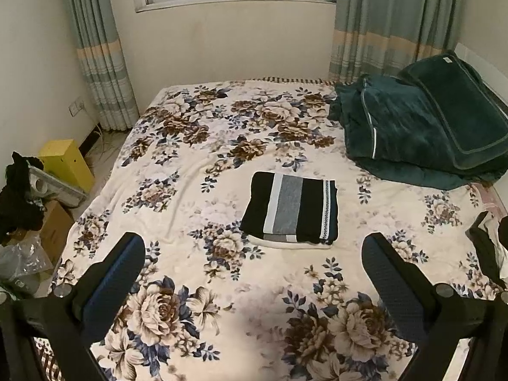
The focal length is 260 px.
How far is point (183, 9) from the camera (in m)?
1.411
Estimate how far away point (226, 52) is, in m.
1.584
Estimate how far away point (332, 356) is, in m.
0.484
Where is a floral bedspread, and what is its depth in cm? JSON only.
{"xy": [224, 325], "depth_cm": 55.2}
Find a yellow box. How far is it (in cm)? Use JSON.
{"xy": [62, 160], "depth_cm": 125.5}
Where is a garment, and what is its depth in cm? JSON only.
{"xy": [291, 213], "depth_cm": 73.5}
